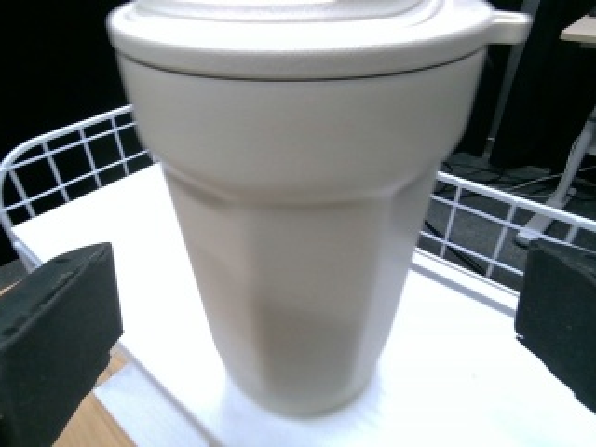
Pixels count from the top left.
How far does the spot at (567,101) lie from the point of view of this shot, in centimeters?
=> 161.0 cm.
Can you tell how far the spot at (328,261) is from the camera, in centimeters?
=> 10.7 cm.
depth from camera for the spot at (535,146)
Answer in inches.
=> 68.9 in.
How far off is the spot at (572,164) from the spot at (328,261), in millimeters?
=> 1625 mm.
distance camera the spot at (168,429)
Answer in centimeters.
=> 33.5 cm.
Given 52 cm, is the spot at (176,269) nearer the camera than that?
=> Yep.
